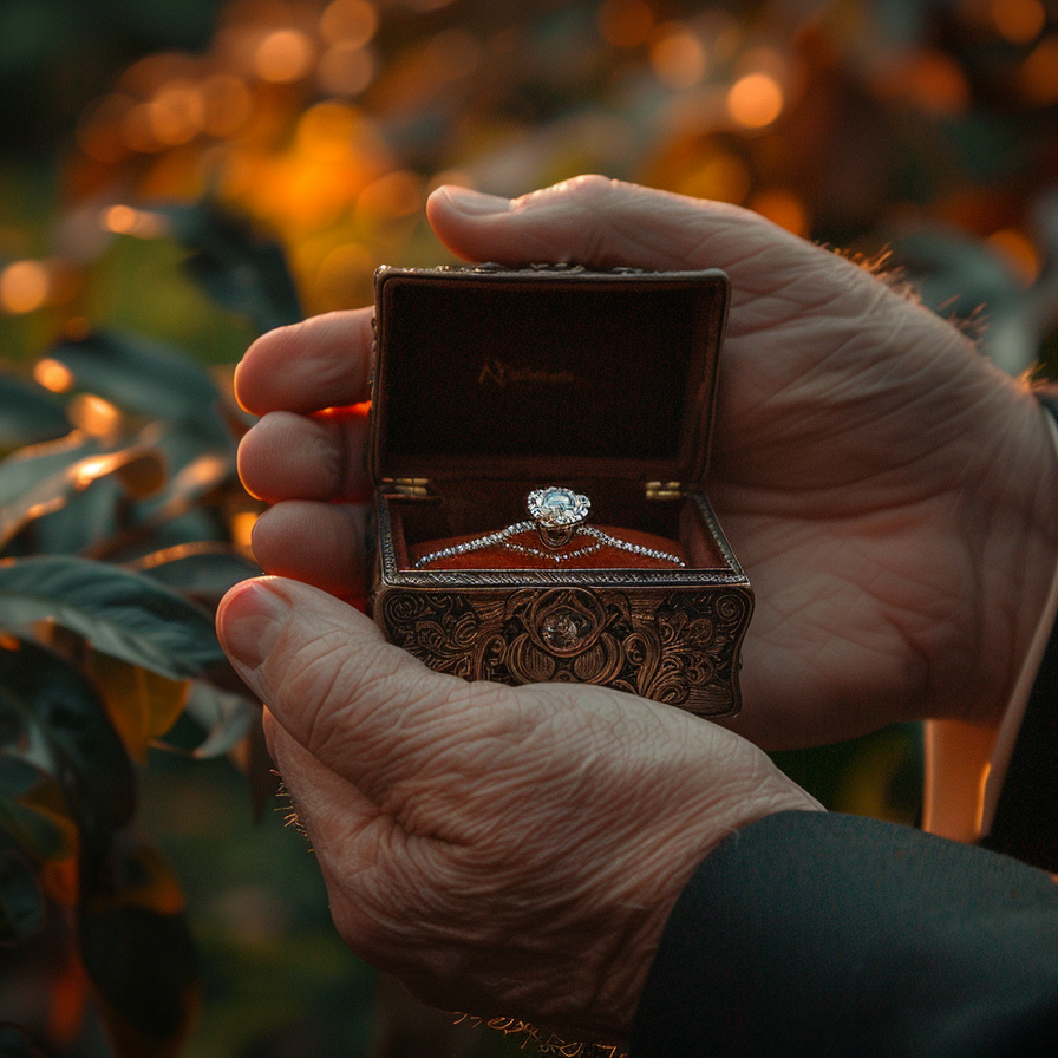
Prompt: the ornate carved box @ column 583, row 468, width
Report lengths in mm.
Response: approx. 68 mm

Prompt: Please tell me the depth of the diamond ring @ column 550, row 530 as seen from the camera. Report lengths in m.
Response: approx. 0.256 m

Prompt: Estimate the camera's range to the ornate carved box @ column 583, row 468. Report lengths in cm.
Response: approx. 26.8 cm

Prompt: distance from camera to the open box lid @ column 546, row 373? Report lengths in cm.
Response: approx. 25.8 cm

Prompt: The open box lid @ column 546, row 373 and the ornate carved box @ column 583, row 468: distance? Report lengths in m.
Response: approx. 0.022 m

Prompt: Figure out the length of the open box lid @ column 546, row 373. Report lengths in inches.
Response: approx. 2.6 in

